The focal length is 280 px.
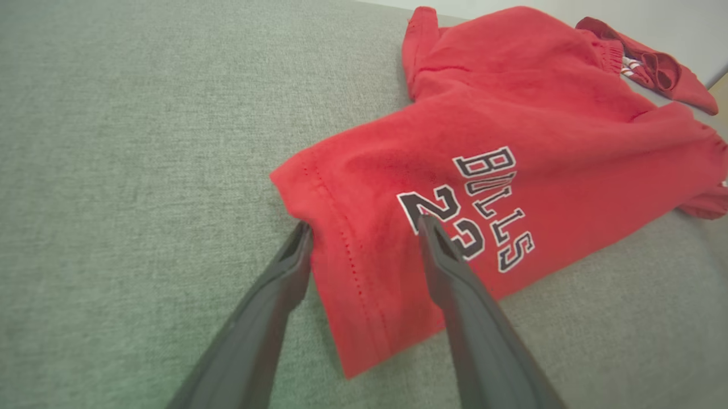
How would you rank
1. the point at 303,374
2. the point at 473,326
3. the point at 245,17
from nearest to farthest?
the point at 473,326 → the point at 303,374 → the point at 245,17

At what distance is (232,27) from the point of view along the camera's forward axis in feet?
0.66

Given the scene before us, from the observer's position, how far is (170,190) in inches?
4.64

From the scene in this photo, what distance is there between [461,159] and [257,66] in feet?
0.47

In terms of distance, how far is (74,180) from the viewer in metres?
0.11

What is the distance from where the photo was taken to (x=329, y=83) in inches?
7.02

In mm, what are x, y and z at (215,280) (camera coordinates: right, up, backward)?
(-57, -24, -104)

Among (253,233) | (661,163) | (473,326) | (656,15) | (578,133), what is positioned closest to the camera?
(473,326)

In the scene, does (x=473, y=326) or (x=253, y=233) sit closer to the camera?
(x=473, y=326)

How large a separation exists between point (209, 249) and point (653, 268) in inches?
9.67

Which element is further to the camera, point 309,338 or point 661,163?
point 661,163

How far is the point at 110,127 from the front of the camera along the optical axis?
128 millimetres

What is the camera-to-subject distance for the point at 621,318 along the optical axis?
14.0 centimetres

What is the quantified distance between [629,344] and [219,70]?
0.27 meters

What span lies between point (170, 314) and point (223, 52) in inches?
6.58

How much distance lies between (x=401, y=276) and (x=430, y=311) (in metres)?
0.02

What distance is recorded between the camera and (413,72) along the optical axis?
0.17 meters

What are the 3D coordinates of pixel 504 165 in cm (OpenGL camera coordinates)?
(6.5, 2.4, -12.7)

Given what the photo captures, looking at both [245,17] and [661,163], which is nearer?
[661,163]

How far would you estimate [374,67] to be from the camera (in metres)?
0.20

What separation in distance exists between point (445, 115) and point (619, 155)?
11.4cm

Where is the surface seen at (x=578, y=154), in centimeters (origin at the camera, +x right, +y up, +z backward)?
(11.0, 3.2, -13.9)

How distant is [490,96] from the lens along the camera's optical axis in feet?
0.48
